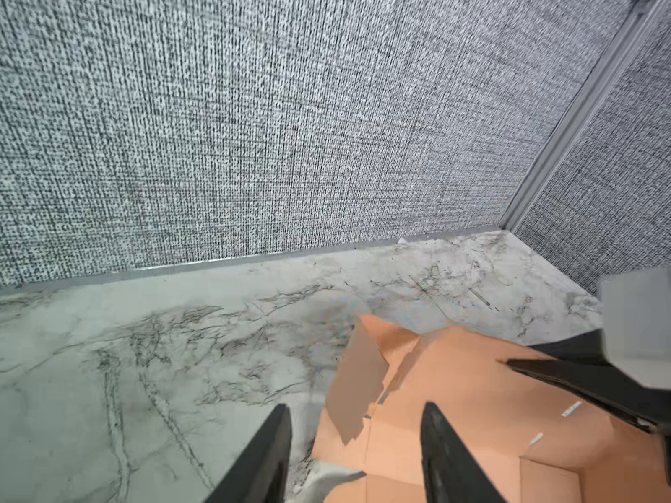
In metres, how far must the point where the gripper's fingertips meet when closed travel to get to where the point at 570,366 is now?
0.145

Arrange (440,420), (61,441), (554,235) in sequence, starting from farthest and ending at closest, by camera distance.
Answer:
(554,235) > (61,441) > (440,420)

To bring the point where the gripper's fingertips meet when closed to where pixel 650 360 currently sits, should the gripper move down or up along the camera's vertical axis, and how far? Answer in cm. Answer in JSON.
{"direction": "up", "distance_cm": 2.2}

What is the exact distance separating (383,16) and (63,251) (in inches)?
17.15

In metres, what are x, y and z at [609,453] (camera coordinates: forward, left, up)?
(0.223, -0.237, -0.164)

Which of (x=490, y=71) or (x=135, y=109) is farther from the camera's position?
(x=490, y=71)

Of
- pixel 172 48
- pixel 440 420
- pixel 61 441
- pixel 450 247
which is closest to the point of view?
pixel 440 420

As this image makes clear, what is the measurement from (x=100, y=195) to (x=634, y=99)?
87.4 cm

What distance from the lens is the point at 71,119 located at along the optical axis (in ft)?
0.902

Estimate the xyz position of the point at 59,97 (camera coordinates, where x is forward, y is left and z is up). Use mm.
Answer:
(264, 238, 124)

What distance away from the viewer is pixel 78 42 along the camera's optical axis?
9.85 inches

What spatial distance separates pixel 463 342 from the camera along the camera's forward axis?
0.174m

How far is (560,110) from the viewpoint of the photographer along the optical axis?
1.888 ft

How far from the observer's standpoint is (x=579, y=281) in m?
0.609

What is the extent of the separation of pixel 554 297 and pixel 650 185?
0.907 ft

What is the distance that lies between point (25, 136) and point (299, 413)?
335 mm

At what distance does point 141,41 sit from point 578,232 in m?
0.809

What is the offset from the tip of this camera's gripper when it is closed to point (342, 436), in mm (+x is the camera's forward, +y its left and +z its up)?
(114, 0, -77)

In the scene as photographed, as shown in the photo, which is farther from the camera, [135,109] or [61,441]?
[135,109]

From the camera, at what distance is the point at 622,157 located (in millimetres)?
530

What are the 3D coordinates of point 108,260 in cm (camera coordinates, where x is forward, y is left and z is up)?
(35.1, 26.6, -1.0)

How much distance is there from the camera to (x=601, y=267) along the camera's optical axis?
57.2 cm

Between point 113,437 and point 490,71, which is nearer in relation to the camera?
point 113,437

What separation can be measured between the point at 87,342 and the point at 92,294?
2.24 inches

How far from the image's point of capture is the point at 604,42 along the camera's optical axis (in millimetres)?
512

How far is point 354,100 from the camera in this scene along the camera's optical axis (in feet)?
1.241

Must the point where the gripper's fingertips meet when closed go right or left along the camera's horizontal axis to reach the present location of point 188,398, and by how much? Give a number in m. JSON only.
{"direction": "left", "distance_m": 0.132}
